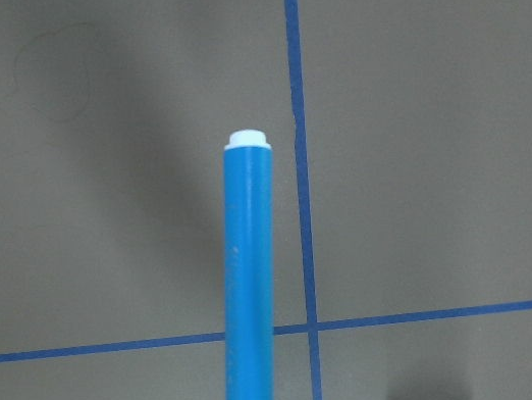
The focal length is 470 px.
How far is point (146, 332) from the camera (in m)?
0.48
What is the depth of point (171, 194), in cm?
42.5
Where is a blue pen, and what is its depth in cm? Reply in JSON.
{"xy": [248, 152], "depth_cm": 13.1}
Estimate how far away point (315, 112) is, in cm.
39.0
